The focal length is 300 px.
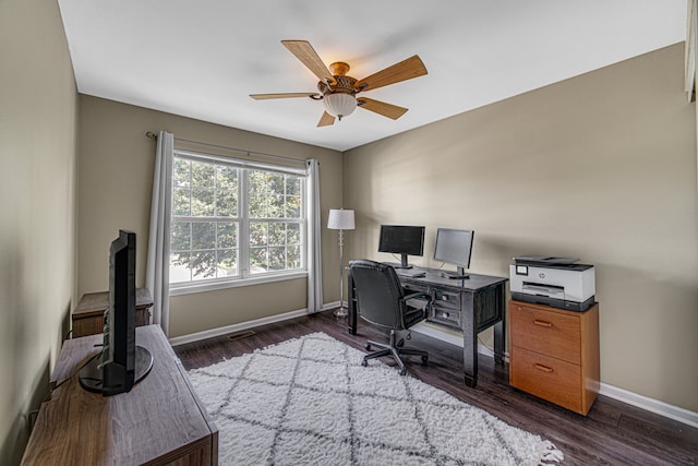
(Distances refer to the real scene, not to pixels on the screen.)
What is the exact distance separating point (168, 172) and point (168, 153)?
0.20m

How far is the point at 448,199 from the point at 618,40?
5.67 ft

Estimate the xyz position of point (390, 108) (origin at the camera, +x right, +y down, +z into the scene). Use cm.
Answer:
(33, -97, 235)

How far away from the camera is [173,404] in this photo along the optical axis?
1.00 m

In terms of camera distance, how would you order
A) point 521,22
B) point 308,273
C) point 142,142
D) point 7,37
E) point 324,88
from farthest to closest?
point 308,273 → point 142,142 → point 324,88 → point 521,22 → point 7,37

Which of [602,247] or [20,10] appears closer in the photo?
[20,10]

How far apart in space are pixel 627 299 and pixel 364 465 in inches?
83.7

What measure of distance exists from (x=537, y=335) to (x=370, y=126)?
264 cm

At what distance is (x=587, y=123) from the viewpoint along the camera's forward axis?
2.33 meters

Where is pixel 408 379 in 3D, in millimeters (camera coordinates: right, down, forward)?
(485, 1193, 2453)

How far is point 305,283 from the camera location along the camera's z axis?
420cm

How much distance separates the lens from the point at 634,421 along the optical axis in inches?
76.4

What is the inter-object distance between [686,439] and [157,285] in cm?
411

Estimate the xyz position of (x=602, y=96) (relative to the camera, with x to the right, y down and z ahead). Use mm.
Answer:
(1899, -1021, 2250)

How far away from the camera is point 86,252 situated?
269cm

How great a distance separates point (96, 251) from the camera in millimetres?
2736

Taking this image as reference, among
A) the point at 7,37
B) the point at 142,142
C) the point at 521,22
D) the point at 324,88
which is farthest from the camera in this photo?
the point at 142,142

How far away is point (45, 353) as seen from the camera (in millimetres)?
1401

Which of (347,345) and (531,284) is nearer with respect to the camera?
(531,284)

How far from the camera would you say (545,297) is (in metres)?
2.16

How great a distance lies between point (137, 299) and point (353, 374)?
1.85 meters

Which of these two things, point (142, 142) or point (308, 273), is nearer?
point (142, 142)

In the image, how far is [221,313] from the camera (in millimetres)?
3451
